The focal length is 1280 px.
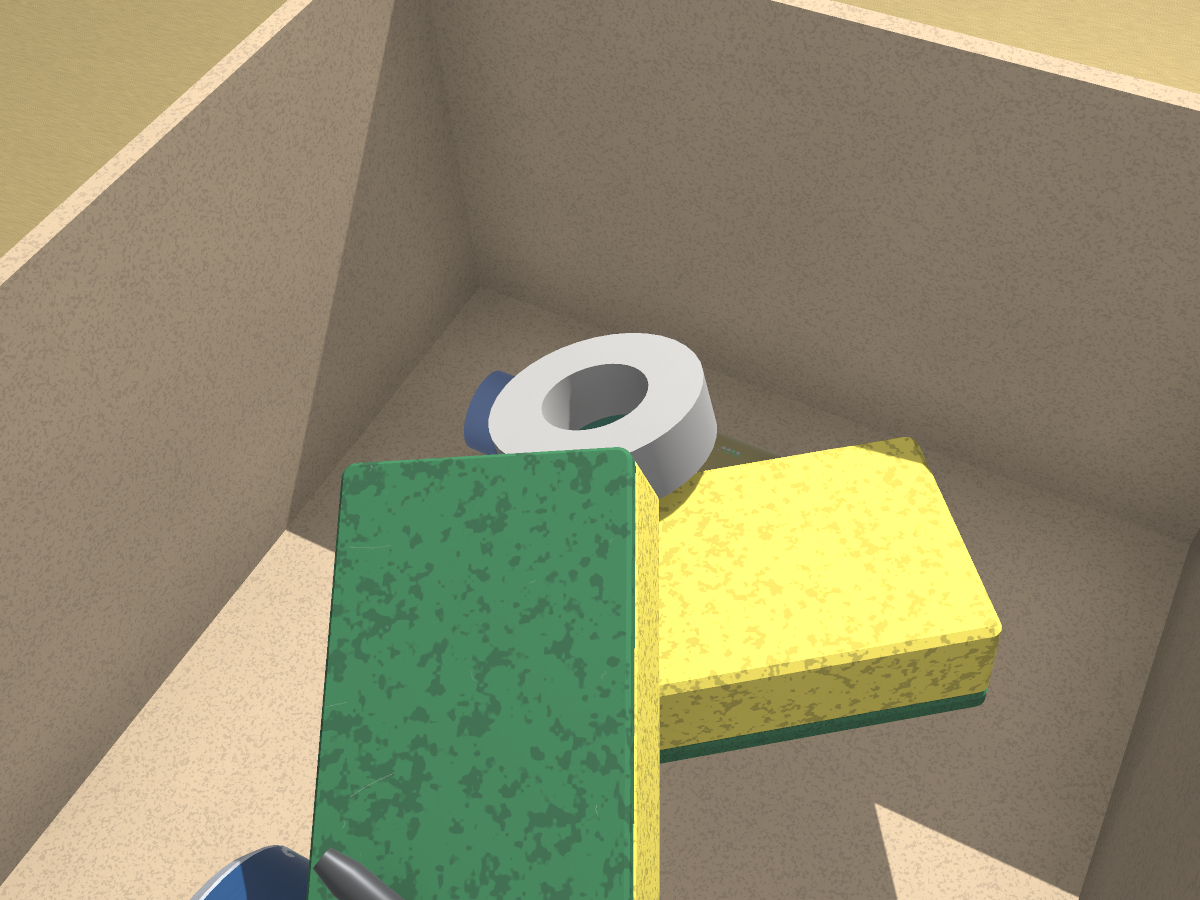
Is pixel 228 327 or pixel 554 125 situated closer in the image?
pixel 228 327

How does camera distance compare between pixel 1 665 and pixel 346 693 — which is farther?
pixel 1 665

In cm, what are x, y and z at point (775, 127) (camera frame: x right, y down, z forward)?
(5.4, -9.9, 39.3)

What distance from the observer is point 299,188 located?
398 millimetres

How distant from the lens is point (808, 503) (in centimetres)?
36.0

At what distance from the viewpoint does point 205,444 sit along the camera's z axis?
402 millimetres

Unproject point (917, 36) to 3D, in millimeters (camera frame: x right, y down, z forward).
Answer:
(86, -112, 347)

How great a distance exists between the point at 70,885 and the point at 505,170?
278 mm

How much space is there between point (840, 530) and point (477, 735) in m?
0.12

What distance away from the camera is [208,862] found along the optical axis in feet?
1.28

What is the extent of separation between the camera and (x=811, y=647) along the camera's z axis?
1.072ft

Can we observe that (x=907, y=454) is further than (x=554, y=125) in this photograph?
No

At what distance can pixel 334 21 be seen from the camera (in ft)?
1.26

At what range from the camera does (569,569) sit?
294 millimetres

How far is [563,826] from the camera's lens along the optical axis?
0.28 meters

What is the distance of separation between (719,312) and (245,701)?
0.21m

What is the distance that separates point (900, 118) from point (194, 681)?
28.7cm
